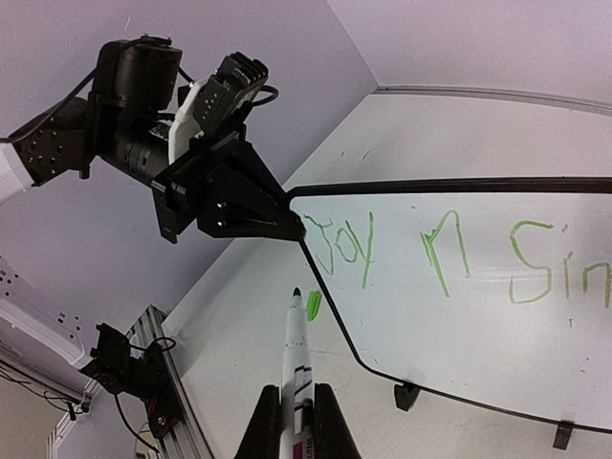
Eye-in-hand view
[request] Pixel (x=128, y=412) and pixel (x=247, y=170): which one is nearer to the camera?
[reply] Pixel (x=247, y=170)
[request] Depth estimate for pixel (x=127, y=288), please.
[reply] 60.8 centimetres
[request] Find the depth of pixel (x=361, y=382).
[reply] 32.9 centimetres
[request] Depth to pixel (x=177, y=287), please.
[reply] 66.3 centimetres
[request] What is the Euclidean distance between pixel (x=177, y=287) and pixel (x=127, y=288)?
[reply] 10.8 centimetres
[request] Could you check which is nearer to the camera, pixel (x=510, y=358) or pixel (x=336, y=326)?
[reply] Pixel (x=510, y=358)
